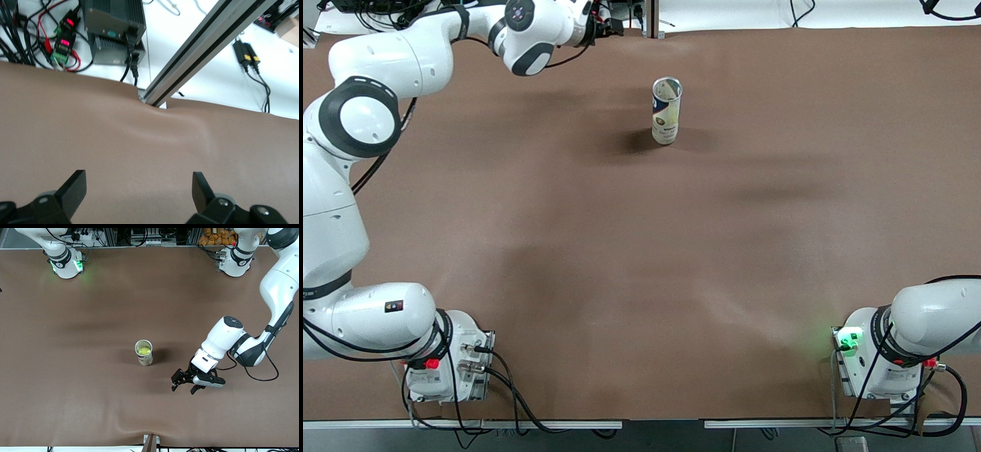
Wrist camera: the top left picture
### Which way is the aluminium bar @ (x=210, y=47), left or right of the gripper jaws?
Easy: right.

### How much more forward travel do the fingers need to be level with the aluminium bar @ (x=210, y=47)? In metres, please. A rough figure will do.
0.10 metres or so.

